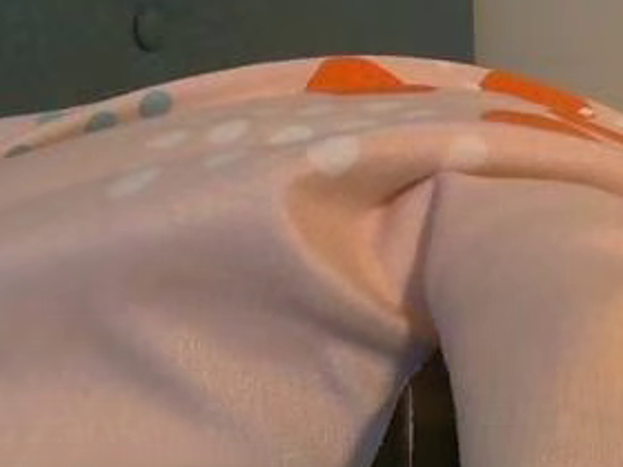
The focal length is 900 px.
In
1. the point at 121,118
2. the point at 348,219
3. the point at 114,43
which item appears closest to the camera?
the point at 348,219

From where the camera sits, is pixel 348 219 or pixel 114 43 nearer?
pixel 348 219

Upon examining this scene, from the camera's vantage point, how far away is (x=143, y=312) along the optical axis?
10.9 cm

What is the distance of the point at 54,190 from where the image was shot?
0.408 feet

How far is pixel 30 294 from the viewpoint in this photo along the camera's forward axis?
0.365 ft

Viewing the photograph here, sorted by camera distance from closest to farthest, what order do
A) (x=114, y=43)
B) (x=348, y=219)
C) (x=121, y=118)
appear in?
(x=348, y=219)
(x=121, y=118)
(x=114, y=43)

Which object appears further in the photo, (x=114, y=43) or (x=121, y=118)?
(x=114, y=43)

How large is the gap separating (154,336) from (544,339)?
50 mm

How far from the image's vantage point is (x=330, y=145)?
0.114 meters

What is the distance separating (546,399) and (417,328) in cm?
3.3

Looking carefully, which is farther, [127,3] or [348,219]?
[127,3]

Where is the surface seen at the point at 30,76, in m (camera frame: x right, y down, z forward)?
(-0.138, -0.077, 0.465)

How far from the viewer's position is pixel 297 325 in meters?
0.105

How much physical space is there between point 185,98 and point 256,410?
6.3 centimetres

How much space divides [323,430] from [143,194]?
0.122 ft

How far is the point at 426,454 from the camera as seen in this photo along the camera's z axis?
76 mm

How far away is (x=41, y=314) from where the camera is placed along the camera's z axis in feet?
0.364

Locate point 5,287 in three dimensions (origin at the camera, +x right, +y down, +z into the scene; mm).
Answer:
(-36, 7, 112)

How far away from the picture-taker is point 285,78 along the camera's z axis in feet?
0.503

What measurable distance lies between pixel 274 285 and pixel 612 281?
4.1 cm

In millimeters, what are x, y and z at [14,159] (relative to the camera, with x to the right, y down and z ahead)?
(-45, -11, 143)

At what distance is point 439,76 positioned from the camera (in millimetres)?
151

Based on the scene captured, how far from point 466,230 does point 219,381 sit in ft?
0.109
